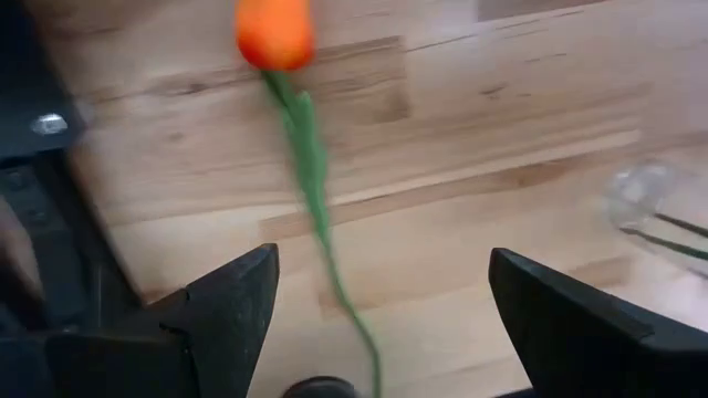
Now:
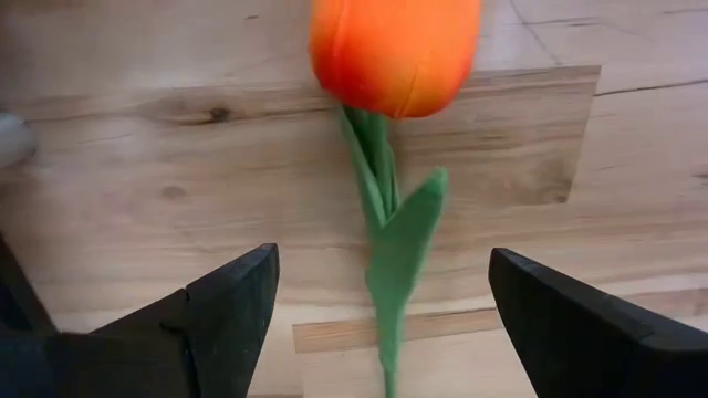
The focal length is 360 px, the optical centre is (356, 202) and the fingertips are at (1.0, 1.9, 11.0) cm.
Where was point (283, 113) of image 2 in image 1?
[232, 82]
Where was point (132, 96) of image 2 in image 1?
[146, 82]
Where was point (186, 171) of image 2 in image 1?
[182, 123]
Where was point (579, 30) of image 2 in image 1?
[381, 18]
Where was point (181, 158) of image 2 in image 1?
[178, 115]
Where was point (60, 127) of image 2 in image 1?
[108, 105]
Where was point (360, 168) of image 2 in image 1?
[280, 109]
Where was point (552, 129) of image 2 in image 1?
[382, 75]
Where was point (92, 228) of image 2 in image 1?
[131, 165]
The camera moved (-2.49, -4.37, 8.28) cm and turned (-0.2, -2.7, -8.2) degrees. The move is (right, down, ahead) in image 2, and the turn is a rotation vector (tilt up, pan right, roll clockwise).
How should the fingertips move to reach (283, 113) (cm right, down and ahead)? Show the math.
Match in image 1: (232, 82)
Lens distortion: small
Corrected for the turn = (232, 82) rotated by (0.2, 2.7, 8.2) degrees = (269, 67)
Parallax in y = 67 − 113 = -46 px
Pixels from centre = 67 − 202 = -135 px
Depth = (focal length × move down − pixels from centre × move ahead) ÷ parallax = (360 × (-4.37) − (-135) × 8.28) ÷ (-46) = (-1573.2 − (-1117.8)) ÷ (-46) = -455.4 ÷ (-46) = 9.9 cm
Right of the camera = (x − centre x) × depth ÷ focal length = (283 − 356) × 9.9 ÷ 360 = -2.0 cm
Down from the camera = (y − centre y) × depth ÷ focal length = (113 − 202) × 9.9 ÷ 360 = -2.4 cm
From the fingertips = (right, down, depth) − fingertips = (-2.0, -2.4, 9.9) − (1.0, 1.9, 11.0) = (-3.0, -4.3, -1.1) cm
Between the fingers? no
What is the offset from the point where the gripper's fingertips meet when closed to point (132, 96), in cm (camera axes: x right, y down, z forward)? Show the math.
Match in image 1: (146, 82)
Lens distortion: small
Corrected for the turn = (146, 82) rotated by (0.2, 2.7, 8.2) degrees = (187, 57)
Parallax in x = 187 − 132 = 55 px
Pixels from centre = 187 − 356 = -169 px
Depth = (focal length × move right − pixels from centre × move ahead) ÷ parallax = (360 × (-2.49) − (-169) × 8.28) ÷ 55 = (-896.4 − (-1399.32)) ÷ 55 = 502.92 ÷ 55 = 9.1 cm
Right of the camera = (x − centre x) × depth ÷ focal length = (132 − 356) × 9.1 ÷ 360 = -5.7 cm
Down from the camera = (y − centre y) × depth ÷ focal length = (96 − 202) × 9.1 ÷ 360 = -2.7 cm
From the fingertips = (right, down, depth) − fingertips = (-5.7, -2.7, 9.1) − (1.0, 1.9, 11.0) = (-6.7, -4.6, -1.9) cm
Between the fingers? no
